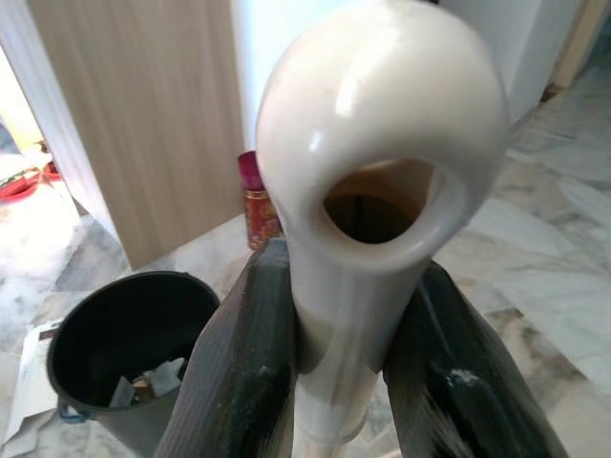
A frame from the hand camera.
[request] what is distance of the spot at column 392, row 353 to the camera
[reply] 7.4 centimetres, roughly.
[request] Determine the distance from the spot at column 392, row 353 to the spot at column 473, row 114.
[reply] It's about 4.5 centimetres.
[request] What's the z-distance of the spot at column 131, row 264 from the camera?
[reply] About 110.6 centimetres from the camera.
[request] Tell me if the spot at column 389, row 318 is beyond 10 centimetres from the camera. Yes or no?
[reply] no
[request] Depth to the spot at column 151, row 368, please.
[reply] 85.6 centimetres or so.
[request] What's the distance to the spot at column 118, row 67 from the camera position?
[reply] The spot at column 118, row 67 sits about 85.3 centimetres away.
